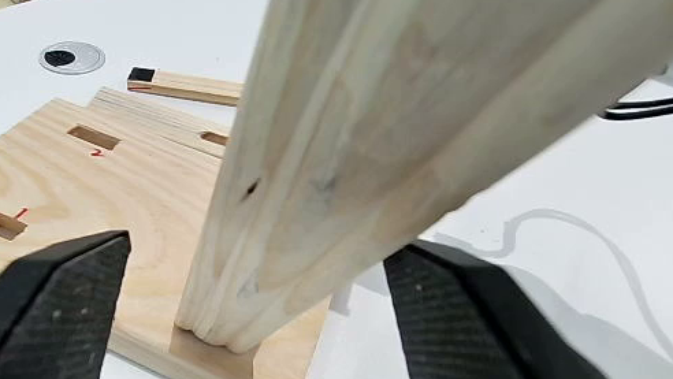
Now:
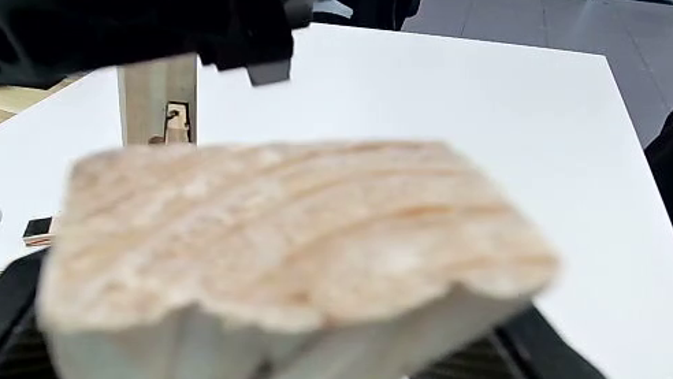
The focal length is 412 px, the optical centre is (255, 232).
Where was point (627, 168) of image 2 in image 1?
out of view
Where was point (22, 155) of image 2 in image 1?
[126, 12]
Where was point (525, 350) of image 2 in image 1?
on the gripper
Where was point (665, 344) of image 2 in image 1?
out of view
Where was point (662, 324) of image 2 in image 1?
out of view
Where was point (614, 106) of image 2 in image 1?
out of view
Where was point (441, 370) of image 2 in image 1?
on the gripper
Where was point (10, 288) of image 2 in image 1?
on the gripper
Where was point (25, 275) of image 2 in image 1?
on the gripper
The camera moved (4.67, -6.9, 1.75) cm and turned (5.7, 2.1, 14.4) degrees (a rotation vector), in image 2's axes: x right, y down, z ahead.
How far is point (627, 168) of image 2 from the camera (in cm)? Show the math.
Same point in image 1: out of view, so can't triangulate
Depth: about 42.5 cm
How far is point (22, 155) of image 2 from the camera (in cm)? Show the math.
Same point in image 1: (126, 12)
Lens distortion: small
With the camera's turn undone = (126, 12) rotated by (-5.7, -2.1, -14.4) degrees = (71, 98)
Disparity in y = 98 - 155 = -57 px
Pixels from centre = 98 - 232 = -134 px
Depth = (focal length * move down - pixels from centre * move ahead) / disparity = (412 * (-6.9) - (-134) * 1.75) / (-57) = (-2842.8 - (-234.5)) / (-57) = -2608.3 / (-57) = 45.8 cm
